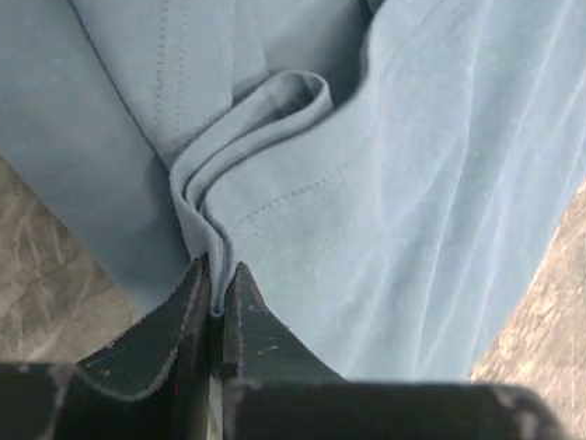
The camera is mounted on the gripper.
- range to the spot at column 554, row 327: 43.3 centimeters.
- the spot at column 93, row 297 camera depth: 17.0 centimeters.
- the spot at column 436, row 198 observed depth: 24.2 centimeters.
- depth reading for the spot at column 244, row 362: 8.1 centimeters.
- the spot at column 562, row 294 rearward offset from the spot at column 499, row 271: 12.0 centimeters.
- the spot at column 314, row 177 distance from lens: 18.1 centimeters.
